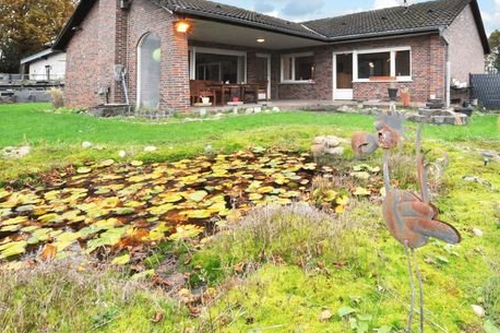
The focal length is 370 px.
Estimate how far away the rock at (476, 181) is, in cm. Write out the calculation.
Edge pixels: (462, 177), (491, 184)
True size ≈ 29.7 cm
Size in pixels = √((491 − 462)² + (184 − 177)²) = 30 px
Distance = focal length × true size ÷ size in pixels = 370 × 29.7 ÷ 30 = 366.3 cm
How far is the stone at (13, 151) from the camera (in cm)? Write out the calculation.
Edge pixels: (0, 152), (30, 150)
True size ≈ 38.8 cm
Size in pixels = √((30 − 0)² + (152 − 150)²) = 30 px
Distance = focal length × true size ÷ size in pixels = 370 × 38.8 ÷ 30 = 478.5 cm
